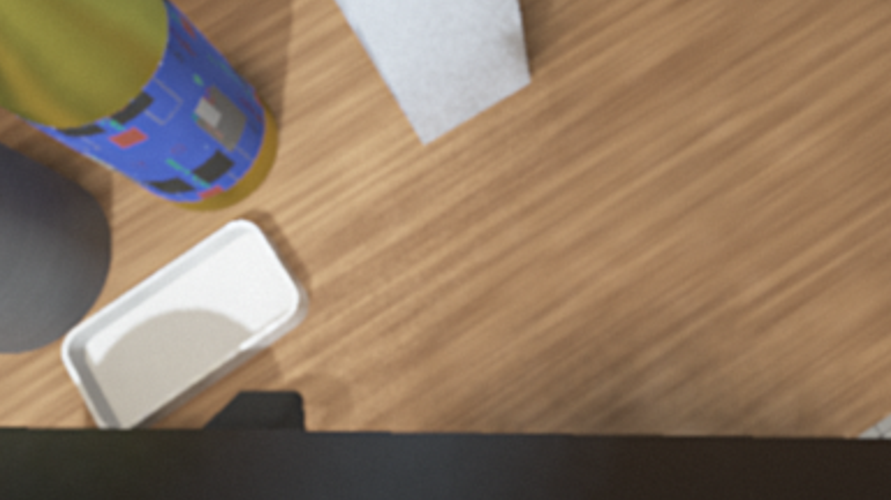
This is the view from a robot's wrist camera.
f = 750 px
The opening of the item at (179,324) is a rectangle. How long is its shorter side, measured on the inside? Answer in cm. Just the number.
4.2
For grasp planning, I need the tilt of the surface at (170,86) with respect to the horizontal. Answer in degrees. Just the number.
90
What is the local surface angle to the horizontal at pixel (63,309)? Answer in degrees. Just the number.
89
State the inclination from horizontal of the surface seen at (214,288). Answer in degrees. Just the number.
0
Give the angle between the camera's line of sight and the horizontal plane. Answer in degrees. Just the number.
73
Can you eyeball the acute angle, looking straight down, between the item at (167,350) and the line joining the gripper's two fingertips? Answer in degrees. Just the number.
36
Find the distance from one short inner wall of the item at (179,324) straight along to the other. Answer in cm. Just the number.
8.5
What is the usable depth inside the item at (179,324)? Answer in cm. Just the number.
1.1
